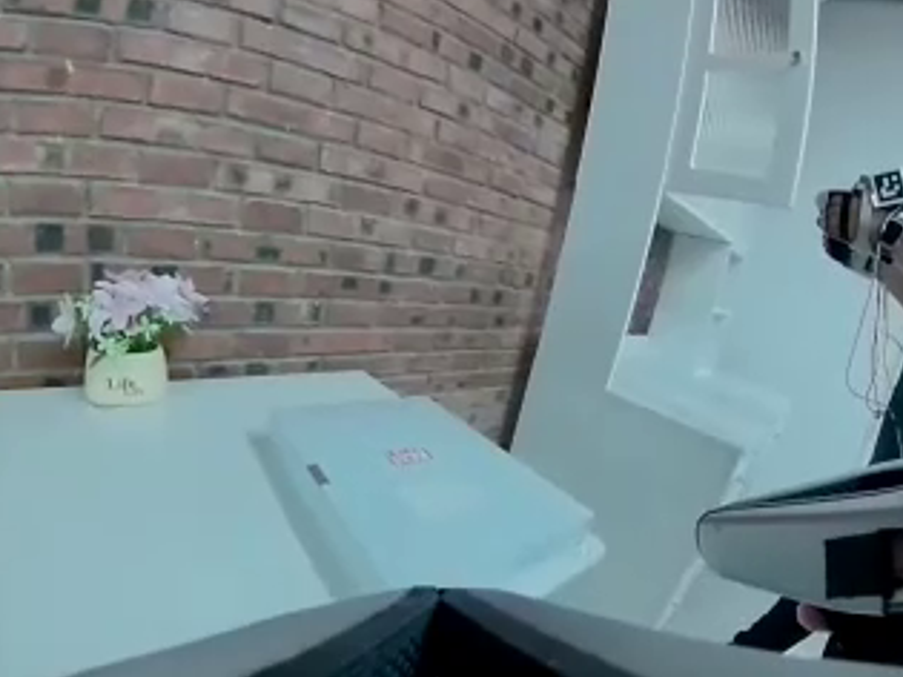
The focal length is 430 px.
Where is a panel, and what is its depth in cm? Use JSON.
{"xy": [425, 497], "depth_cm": 40.1}
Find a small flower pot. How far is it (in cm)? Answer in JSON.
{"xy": [124, 345], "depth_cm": 50.3}
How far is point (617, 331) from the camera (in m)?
1.01
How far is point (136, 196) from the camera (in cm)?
55.3
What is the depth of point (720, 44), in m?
0.87
